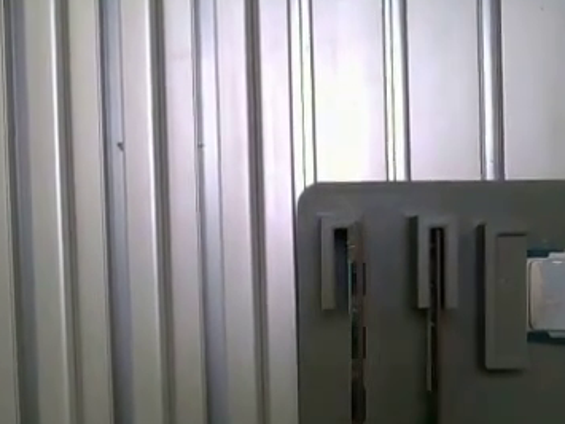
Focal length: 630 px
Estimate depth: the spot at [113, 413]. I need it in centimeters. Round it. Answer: around 26 centimeters
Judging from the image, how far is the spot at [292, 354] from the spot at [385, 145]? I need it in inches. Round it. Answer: around 4 inches
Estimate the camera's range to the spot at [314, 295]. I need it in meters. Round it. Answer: around 0.25 meters
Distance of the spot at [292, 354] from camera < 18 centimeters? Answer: no
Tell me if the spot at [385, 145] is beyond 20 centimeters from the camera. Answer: yes
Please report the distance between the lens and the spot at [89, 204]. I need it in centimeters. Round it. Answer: around 27 centimeters
